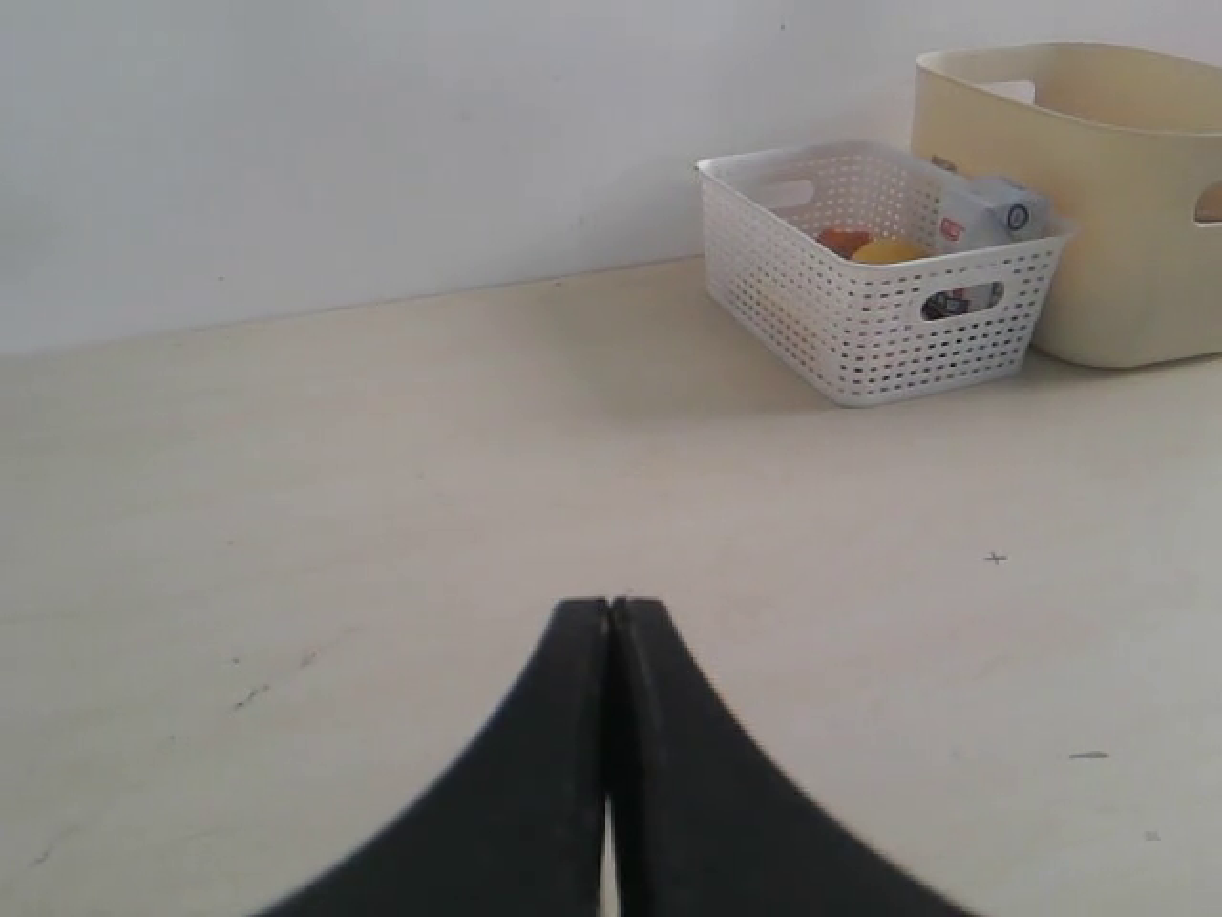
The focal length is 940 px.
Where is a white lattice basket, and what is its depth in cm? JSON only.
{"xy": [860, 316], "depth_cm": 50.9}
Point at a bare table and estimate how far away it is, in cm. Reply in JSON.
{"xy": [289, 480], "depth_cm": 49.3}
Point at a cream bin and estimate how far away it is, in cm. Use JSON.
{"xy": [1108, 230], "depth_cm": 52.5}
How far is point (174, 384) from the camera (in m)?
0.584
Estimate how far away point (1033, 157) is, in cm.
56.0
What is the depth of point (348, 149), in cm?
62.1
